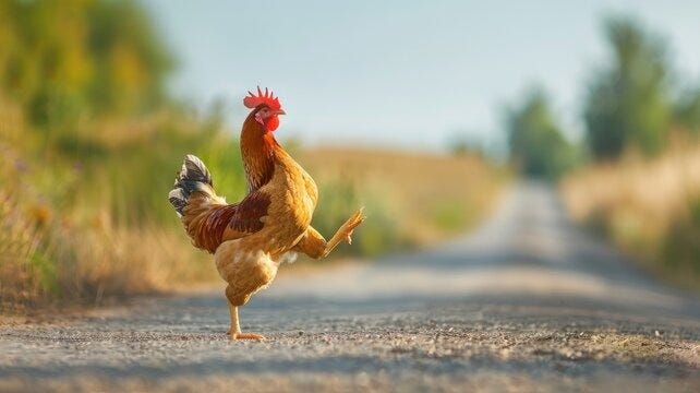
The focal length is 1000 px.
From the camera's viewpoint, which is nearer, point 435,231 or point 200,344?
point 200,344

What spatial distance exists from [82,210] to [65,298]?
3010mm

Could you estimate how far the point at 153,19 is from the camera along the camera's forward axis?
2191 inches

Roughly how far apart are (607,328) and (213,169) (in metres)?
6.63

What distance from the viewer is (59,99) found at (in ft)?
78.9

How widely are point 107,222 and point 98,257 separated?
83 centimetres

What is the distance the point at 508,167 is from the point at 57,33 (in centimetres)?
3490

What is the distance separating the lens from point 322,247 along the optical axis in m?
7.79

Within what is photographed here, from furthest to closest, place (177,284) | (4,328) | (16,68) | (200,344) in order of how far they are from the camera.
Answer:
1. (16,68)
2. (177,284)
3. (4,328)
4. (200,344)

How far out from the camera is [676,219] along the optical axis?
18.3 metres

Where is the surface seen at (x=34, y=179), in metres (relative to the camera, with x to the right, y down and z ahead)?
(-4.01, -0.21, 12.70)

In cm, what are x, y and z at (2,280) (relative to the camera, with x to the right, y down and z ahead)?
(-355, 85, 1022)

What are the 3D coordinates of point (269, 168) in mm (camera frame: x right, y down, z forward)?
(-596, -207, 7438)

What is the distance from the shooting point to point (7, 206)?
411 inches

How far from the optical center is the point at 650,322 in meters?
10.1

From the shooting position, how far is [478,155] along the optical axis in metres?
59.5

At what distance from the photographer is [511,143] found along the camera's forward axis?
257 ft

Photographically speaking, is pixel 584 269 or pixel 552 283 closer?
pixel 552 283

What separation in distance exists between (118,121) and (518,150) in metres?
56.0

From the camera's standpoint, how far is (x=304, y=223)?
286 inches

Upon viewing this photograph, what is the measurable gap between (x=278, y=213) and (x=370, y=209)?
15.5 m

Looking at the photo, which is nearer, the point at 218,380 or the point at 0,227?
the point at 218,380

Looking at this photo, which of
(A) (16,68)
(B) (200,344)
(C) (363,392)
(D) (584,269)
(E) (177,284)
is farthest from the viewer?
(A) (16,68)
